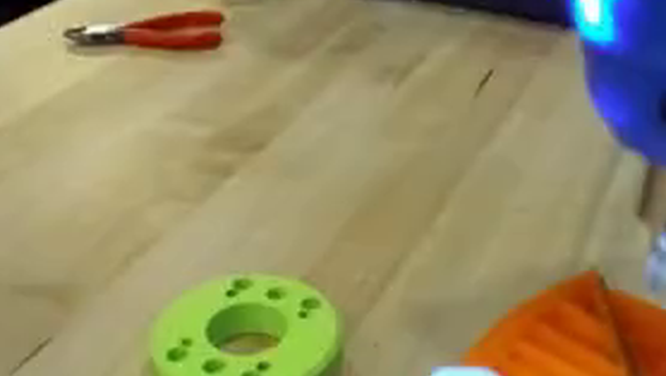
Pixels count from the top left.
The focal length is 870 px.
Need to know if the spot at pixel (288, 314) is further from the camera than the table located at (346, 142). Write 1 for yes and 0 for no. 0
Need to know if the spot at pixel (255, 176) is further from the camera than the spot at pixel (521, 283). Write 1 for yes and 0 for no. 1
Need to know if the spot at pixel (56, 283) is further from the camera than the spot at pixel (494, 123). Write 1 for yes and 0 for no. 0
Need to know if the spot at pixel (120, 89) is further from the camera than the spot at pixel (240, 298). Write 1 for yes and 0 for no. 1
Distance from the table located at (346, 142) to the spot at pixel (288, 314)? They're about 8.5 inches apart.
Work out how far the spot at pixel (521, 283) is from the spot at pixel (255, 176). About 7.6 inches.
